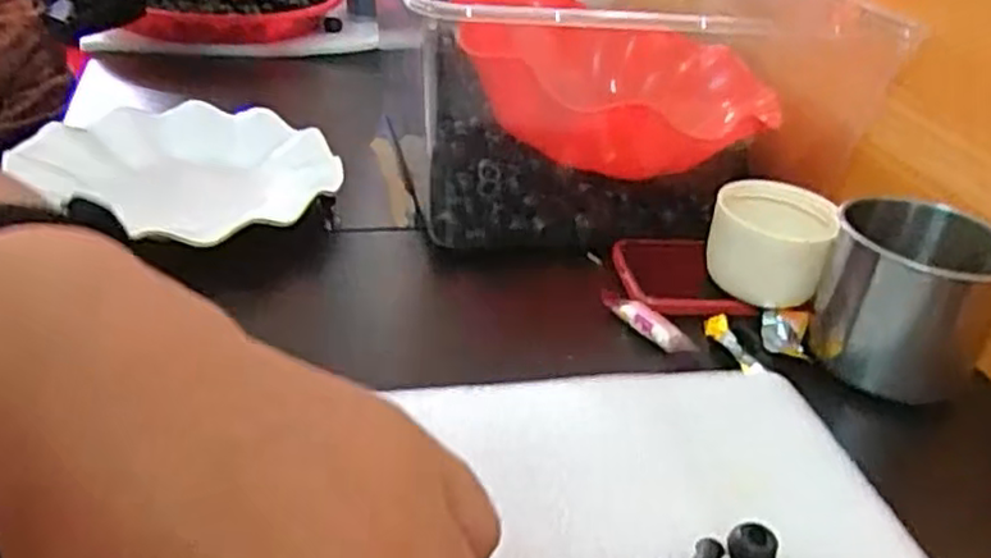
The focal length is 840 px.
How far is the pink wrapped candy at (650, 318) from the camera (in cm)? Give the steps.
Edges: (602, 291), (690, 351)
Actual span ≈ 5.7 cm
Apparent span = sqrt((690 - 602)^2 + (351 - 291)^2) = 107 px
Depth = focal length * actual span / apparent span = 840 * 5.7 / 107 = 44.7 cm
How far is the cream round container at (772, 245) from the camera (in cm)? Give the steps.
Edges: (708, 234), (838, 234)
Actual span ≈ 7.3 cm
Apparent span = 838 - 708 = 130 px
Depth = focal length * actual span / apparent span = 840 * 7.3 / 130 = 47.2 cm
